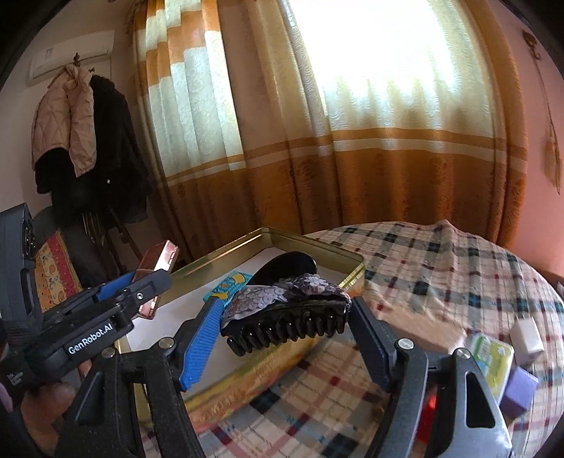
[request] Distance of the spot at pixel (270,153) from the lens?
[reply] 27.7 in
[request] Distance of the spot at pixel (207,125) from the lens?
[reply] 35.1 in
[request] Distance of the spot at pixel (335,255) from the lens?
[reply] 11.1 in
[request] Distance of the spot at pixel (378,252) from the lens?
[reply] 13.1 in
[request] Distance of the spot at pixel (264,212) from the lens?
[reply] 30.8 in
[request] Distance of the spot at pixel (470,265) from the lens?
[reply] 9.2 in
